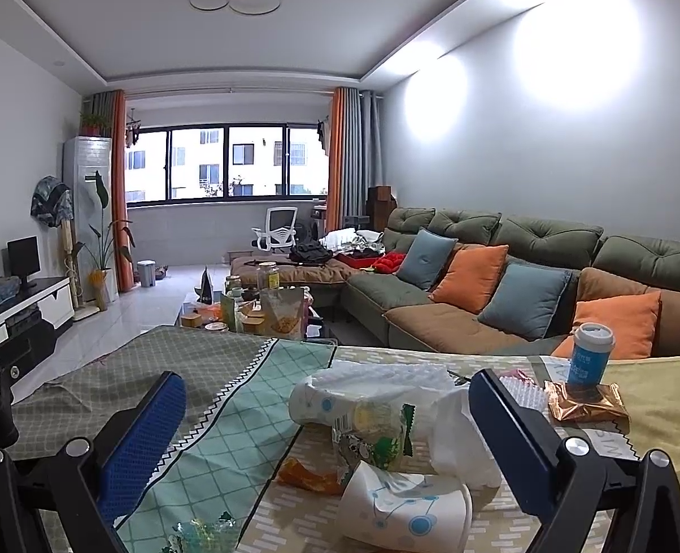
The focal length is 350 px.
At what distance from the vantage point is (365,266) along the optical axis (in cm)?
268.7

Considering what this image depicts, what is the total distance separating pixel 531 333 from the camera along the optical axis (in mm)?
1290

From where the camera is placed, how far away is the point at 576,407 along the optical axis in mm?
284

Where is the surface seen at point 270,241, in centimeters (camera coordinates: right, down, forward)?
(-83.4, -42.2, 409.3)

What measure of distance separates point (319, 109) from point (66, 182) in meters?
3.474

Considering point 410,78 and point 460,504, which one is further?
point 410,78

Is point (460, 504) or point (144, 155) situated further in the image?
point (144, 155)

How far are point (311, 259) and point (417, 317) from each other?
1.376 meters

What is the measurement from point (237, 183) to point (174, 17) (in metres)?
3.040

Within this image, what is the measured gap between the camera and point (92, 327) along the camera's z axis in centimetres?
225.6

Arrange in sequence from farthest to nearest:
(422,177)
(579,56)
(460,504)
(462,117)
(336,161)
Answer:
(336,161) > (422,177) > (462,117) > (579,56) > (460,504)

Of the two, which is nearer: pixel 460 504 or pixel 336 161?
pixel 460 504

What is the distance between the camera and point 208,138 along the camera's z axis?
14.748ft

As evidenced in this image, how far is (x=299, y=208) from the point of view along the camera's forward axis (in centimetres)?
474.0

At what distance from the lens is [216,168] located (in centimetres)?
462.2

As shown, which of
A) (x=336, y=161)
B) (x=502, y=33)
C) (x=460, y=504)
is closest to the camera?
(x=460, y=504)

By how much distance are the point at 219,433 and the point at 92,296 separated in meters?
3.292

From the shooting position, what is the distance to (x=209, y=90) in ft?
10.941

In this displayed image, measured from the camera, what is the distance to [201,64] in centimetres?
271.9

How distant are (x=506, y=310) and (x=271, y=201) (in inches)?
154.02

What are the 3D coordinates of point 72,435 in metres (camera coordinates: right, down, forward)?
(-0.240, 0.145, 0.220)

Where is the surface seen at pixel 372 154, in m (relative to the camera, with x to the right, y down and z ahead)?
(0.378, -1.395, 3.793)

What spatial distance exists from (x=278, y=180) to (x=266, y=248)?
1296 mm
